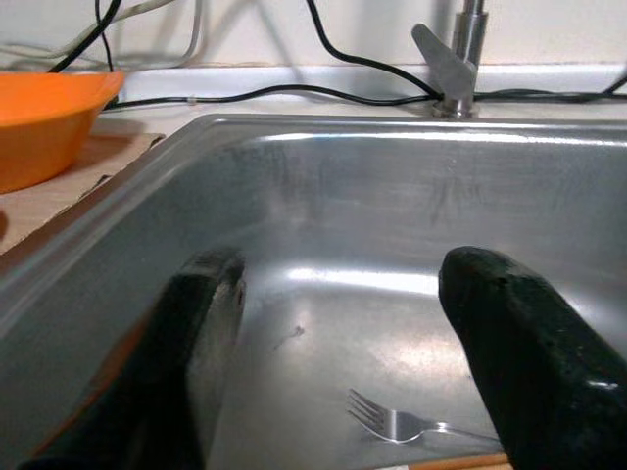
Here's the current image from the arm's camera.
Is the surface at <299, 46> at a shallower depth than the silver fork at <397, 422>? No.
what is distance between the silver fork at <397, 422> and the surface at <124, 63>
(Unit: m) They're about 0.50 m apart.
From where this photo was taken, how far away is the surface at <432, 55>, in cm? Maybe 34 cm.
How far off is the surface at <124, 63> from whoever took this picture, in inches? Approximately 19 in.
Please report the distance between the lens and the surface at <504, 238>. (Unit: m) The depth is 0.39 m.
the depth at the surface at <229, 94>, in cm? Roughly 47 cm.
